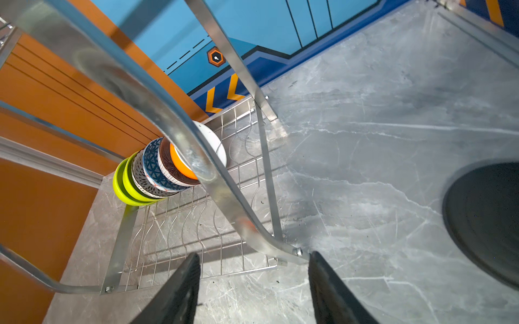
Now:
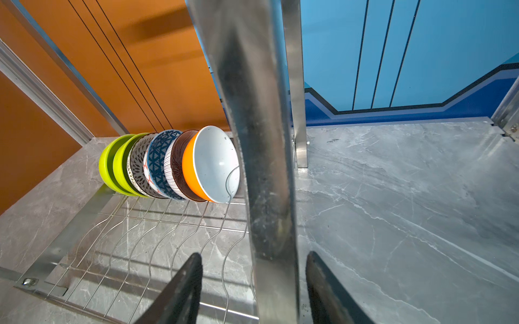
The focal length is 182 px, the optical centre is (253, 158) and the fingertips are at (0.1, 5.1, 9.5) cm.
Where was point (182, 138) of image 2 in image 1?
[164, 142]
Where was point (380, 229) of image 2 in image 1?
[342, 139]
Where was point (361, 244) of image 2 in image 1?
[329, 157]
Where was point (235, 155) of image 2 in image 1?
[214, 135]
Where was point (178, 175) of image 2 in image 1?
[176, 171]
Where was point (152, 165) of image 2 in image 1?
[154, 174]
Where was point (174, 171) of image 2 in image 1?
[171, 170]
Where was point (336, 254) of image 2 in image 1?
[313, 173]
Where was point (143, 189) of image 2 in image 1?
[156, 194]
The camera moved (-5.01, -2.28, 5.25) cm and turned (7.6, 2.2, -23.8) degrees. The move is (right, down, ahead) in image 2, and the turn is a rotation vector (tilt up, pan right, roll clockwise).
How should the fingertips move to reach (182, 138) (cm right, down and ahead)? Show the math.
In image 1: (164, 142)
Lens distortion: small
Corrected for the turn = (164, 142) rotated by (-7.6, -2.2, 23.8) degrees = (166, 129)
Disparity in x = 166 - 182 = -16 px
Pixels from centre = 166 - 253 = -87 px
Depth = (focal length × move right - pixels from centre × move ahead) / disparity = (182 × (-5.01) - (-87) × 5.25) / (-16) = (-911.82 - (-456.75)) / (-16) = -455.07 / (-16) = 28.4 cm
Right of the camera ≈ -11.1 cm
Down from the camera ≈ -2.9 cm
Offset = (right, down, depth) - fingertips = (-11.1, -2.9, 28.4) - (0.1, 5.1, 9.5) = (-11.2, -8.0, 18.9) cm
If I closed now, would that point be between the fingertips? no
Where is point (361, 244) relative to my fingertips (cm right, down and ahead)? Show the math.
In image 1: (329, 157)
Lens distortion: small
Corrected for the turn = (329, 157) rotated by (-7.6, -2.2, 23.8) degrees = (311, 210)
Disparity in x = 311 - 361 = -50 px
Pixels from centre = 311 - 253 = 58 px
Depth = (focal length × move right - pixels from centre × move ahead) / disparity = (182 × (-5.01) - 58 × 5.25) / (-50) = (-911.82 - 304.5) / (-50) = -1216.32 / (-50) = 24.3 cm
Right of the camera ≈ 14.4 cm
Down from the camera ≈ 10.8 cm
Offset = (right, down, depth) - fingertips = (14.4, 10.8, 24.3) - (0.1, 5.1, 9.5) = (14.3, 5.7, 14.8) cm
If I closed now, would that point be between the fingertips? no
